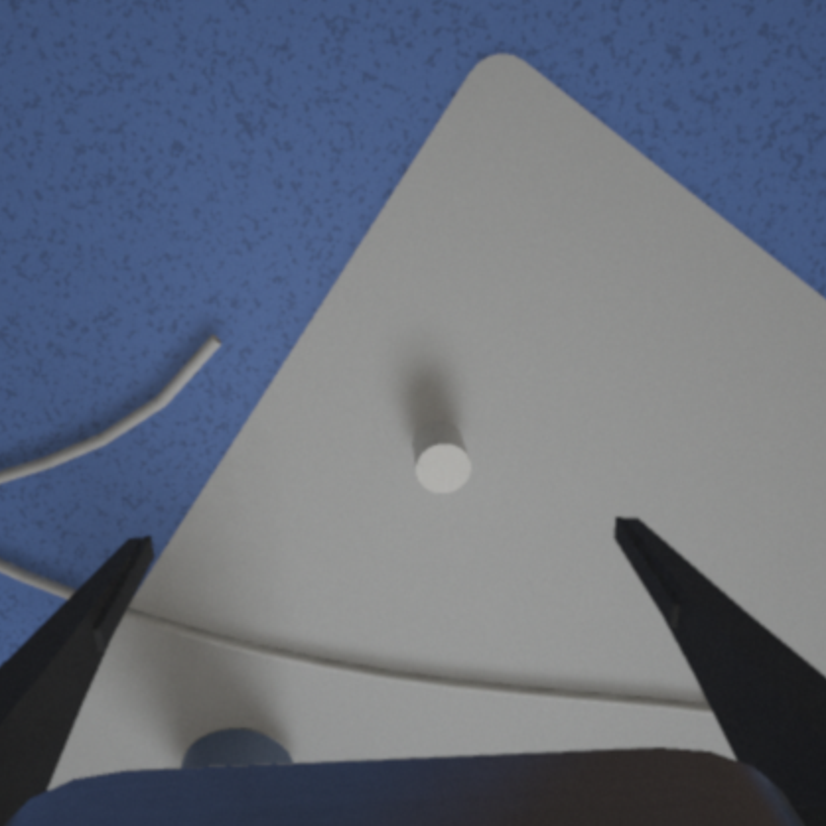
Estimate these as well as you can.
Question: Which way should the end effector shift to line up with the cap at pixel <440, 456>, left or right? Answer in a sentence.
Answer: With respect to the fingers, the cap at pixel <440, 456> is located on the right.

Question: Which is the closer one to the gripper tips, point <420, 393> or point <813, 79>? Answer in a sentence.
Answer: When point <420, 393> and point <813, 79> are compared by distance to the fingertips, the closer is point <420, 393>.

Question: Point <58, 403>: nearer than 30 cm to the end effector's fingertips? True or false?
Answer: true

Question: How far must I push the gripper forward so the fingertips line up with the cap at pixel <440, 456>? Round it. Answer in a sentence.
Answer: To be level with the cap at pixel <440, 456>, the gripper must still advance 9 cm.

